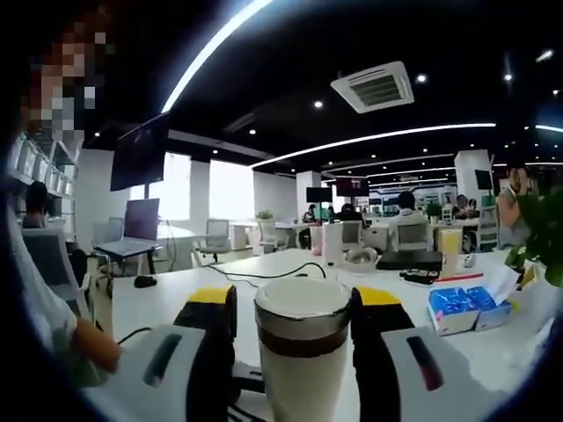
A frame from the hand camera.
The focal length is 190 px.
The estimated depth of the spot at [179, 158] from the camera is 4.10 m.
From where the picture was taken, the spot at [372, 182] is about 5.68 m away.
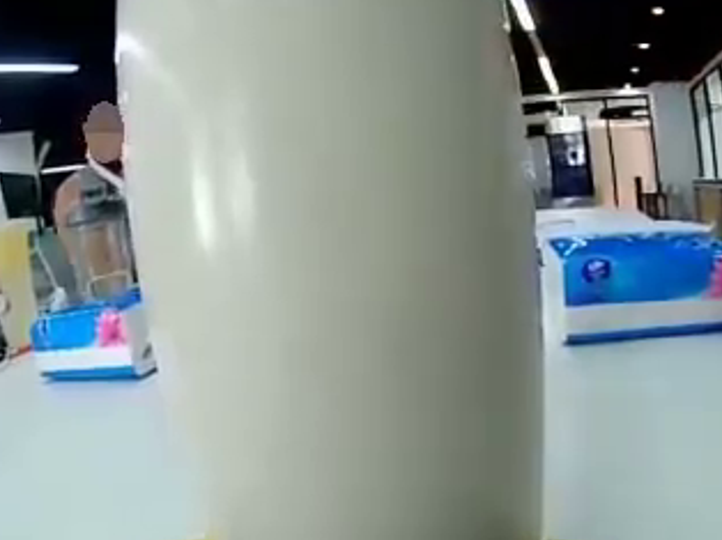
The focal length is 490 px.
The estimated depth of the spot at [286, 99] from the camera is 0.06 m.
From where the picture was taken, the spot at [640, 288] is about 0.27 m away.
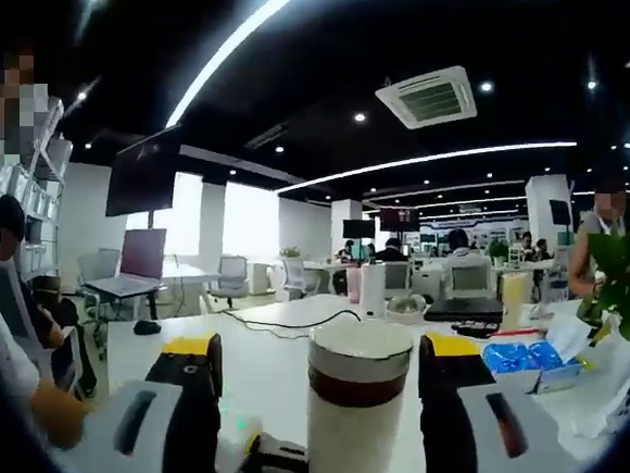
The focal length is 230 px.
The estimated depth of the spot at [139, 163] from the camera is 0.79 m.
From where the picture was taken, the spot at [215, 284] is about 3.04 m away.
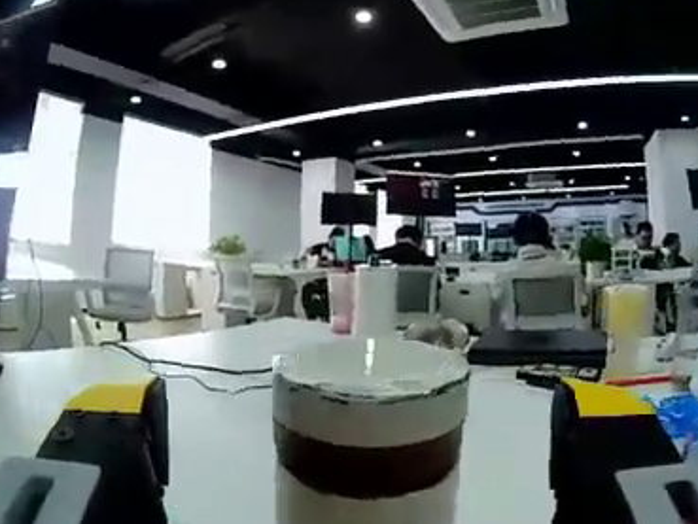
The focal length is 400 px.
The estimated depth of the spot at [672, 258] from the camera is 2.50 m.
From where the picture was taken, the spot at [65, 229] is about 3.69 m away.
